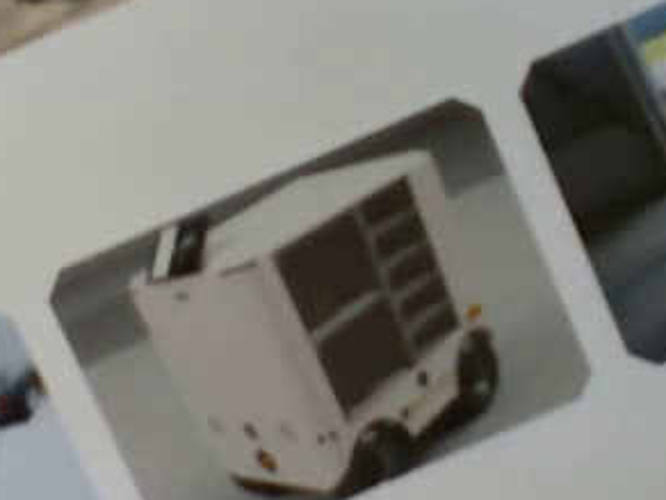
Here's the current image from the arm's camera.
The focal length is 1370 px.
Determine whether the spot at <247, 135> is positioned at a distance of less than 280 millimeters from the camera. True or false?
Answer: true
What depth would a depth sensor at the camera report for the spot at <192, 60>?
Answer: 120 millimeters
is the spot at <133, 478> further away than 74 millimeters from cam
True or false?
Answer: true
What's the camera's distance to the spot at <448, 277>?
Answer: 121 millimeters
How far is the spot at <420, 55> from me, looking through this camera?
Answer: 119 millimeters
